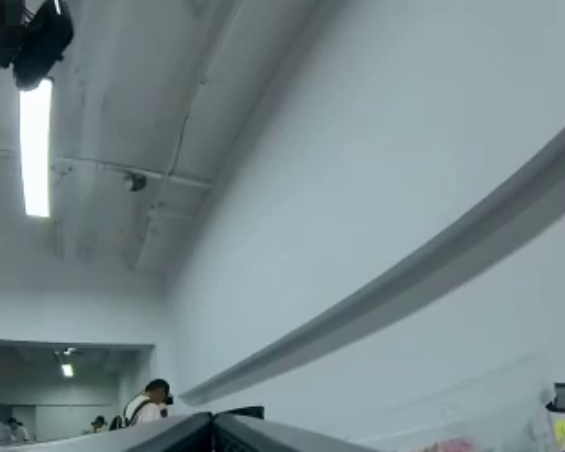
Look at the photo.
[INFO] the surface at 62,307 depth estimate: 235.3 cm
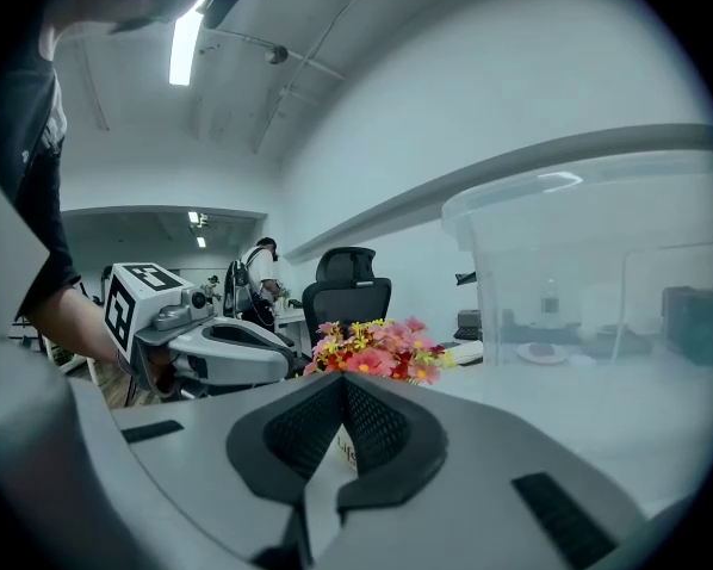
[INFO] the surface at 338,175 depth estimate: 137.6 cm
